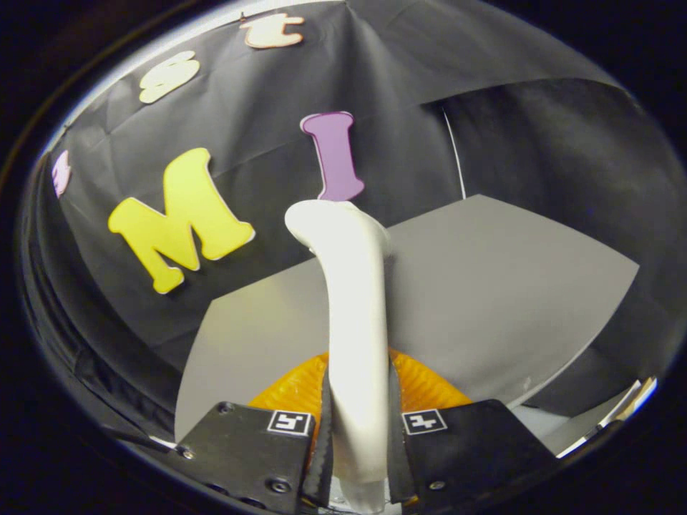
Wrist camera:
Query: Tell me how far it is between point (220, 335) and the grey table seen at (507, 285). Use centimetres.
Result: 33.4
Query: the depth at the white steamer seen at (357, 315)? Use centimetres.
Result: 12.3
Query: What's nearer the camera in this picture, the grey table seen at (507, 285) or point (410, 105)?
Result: grey table seen at (507, 285)
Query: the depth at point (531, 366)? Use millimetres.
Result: 94
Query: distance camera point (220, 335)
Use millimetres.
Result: 255
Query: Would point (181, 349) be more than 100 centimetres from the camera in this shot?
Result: No
